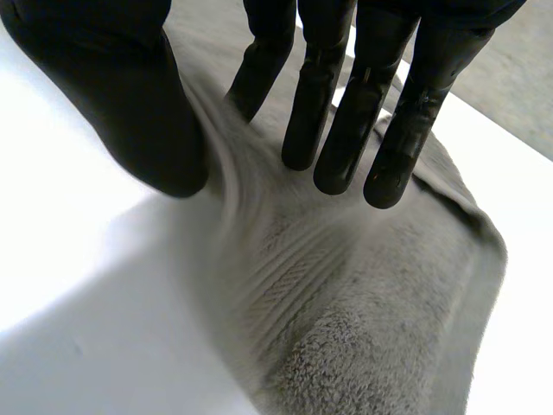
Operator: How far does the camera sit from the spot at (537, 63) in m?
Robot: 0.51
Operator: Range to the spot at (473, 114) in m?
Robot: 0.53
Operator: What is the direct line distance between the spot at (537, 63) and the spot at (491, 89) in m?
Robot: 0.06
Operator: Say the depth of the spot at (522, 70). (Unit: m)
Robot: 0.52
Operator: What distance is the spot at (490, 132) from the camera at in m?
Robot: 0.51
